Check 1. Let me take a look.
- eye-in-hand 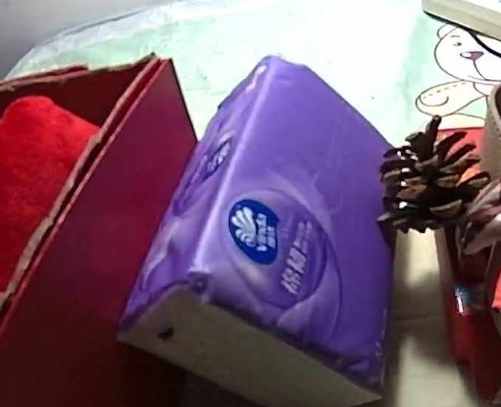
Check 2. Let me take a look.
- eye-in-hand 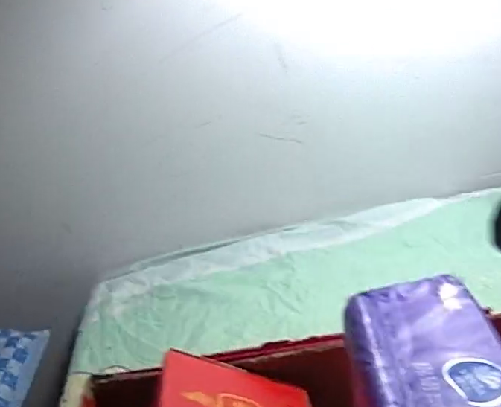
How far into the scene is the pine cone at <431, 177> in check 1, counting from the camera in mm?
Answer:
217 mm
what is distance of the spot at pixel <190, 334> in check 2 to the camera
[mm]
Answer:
534 mm
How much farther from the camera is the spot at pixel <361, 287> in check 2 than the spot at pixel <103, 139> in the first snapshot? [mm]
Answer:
340 mm
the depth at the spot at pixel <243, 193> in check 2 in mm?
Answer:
668 mm
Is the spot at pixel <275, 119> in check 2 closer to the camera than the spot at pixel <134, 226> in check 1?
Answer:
no
